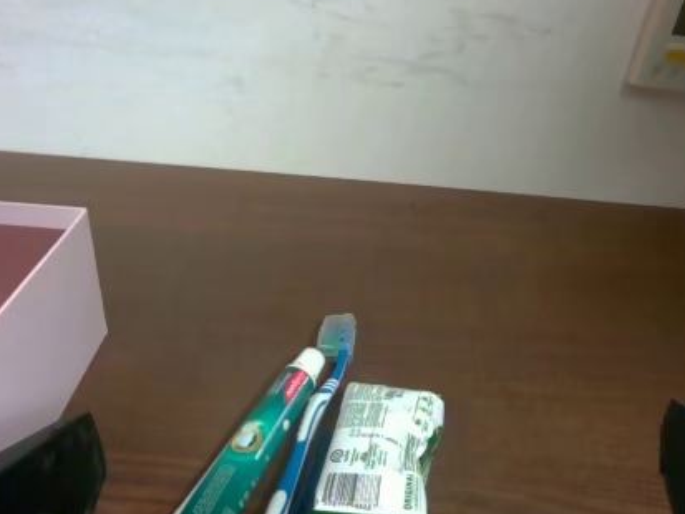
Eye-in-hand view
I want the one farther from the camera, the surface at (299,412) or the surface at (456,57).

the surface at (456,57)

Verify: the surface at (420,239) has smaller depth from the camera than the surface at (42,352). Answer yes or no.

no

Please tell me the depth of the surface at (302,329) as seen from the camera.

15.3 inches

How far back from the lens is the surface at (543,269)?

19.4 inches

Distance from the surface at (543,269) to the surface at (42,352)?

15.9 inches

